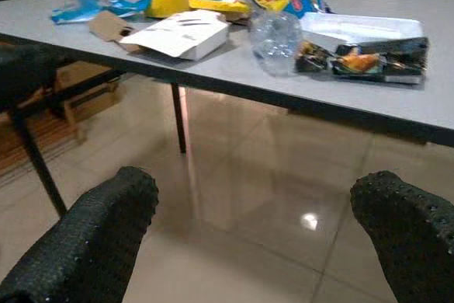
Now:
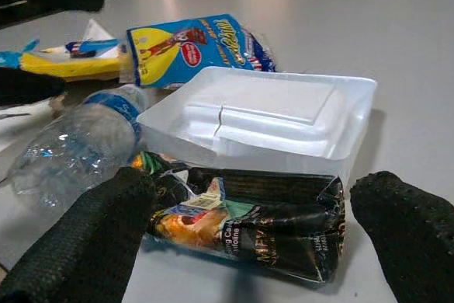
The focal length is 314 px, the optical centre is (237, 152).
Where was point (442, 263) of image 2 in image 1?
on the gripper
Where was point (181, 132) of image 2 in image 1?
[320, 34]
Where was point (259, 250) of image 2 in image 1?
[393, 66]
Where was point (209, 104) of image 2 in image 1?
[329, 23]
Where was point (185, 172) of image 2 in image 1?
[335, 47]
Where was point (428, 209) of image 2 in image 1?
on the gripper
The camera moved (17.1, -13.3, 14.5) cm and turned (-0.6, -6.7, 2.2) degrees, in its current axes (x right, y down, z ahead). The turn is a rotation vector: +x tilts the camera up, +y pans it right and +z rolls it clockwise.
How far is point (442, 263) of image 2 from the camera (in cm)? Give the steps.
Match in image 1: it moves with the camera, so can't triangulate
Estimated depth ≈ 6.4 cm
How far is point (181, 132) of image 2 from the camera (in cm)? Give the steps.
Match in image 1: (320, 34)
Lens distortion: small
Without the rotation = (320, 34) rotated by (0.6, 6.7, -2.2) degrees = (356, 22)
Shift in x = 356 - 181 = 175 px
Pixels from centre = 356 - 237 = 119 px
Depth = (focal length · move right - pixels from centre · move ahead) / shift = (314 · 17.1 - 119 · 14.5) / 175 = (5369.4 - 1725.5) / 175 = 3643.9 / 175 = 20.8 cm
